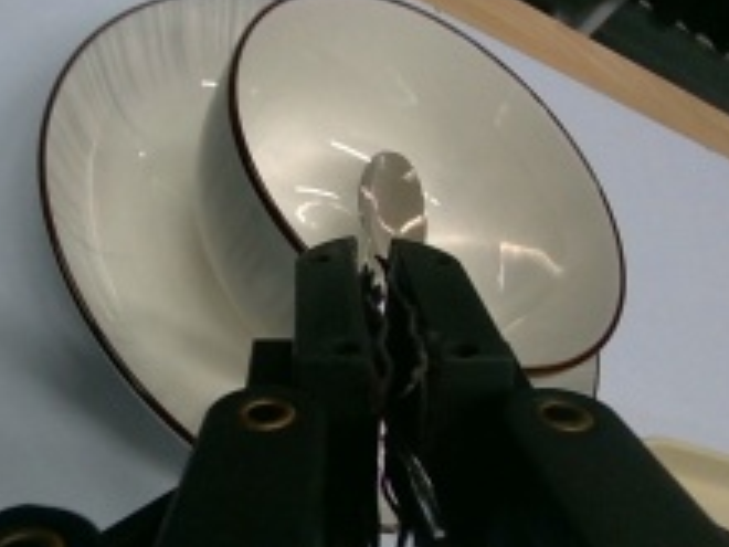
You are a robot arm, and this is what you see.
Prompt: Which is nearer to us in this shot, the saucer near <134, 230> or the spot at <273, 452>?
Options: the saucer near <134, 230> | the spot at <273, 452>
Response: the spot at <273, 452>

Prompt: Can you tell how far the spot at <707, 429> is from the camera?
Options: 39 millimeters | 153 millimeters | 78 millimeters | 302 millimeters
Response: 302 millimeters

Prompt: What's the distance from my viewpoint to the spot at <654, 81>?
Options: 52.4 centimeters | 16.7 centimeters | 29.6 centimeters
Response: 52.4 centimeters

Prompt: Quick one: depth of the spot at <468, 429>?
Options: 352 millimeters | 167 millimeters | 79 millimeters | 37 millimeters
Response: 79 millimeters

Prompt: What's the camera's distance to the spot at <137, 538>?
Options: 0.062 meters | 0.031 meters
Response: 0.062 meters

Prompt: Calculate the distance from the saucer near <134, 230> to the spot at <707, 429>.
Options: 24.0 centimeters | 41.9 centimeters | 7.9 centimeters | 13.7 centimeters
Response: 24.0 centimeters

